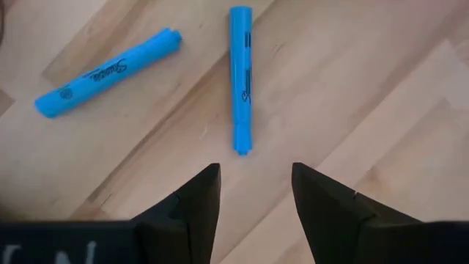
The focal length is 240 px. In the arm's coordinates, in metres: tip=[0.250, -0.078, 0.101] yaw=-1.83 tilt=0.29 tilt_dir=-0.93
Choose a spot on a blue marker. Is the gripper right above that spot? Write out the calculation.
Blue marker: pixel (57, 102)
Where the gripper would land: (225, 139)
Error right in the picture ≈ -0.130 m
Error up in the picture ≈ 0.035 m
Picture right, in the arm's axes = (cos(yaw), sin(yaw)) = (cos(-1.83), sin(-1.83)) = (-0.256, -0.967)
Picture up, in the arm's axes = (-sin(yaw), cos(yaw)) = (0.967, -0.256)
Move = error right × picture right + error up × picture up = -0.130 × (-0.256, -0.967) + 0.035 × (0.967, -0.256) = (0.067, 0.117) m
Goal = tip + move = (0.250, -0.078) + (0.067, 0.117) = (0.317, 0.039) m
Distance to move = √(0.067² + 0.117²) = 0.135 m
Lined up (within 0.02 m)? 0.135 ≥ 0.02, so no
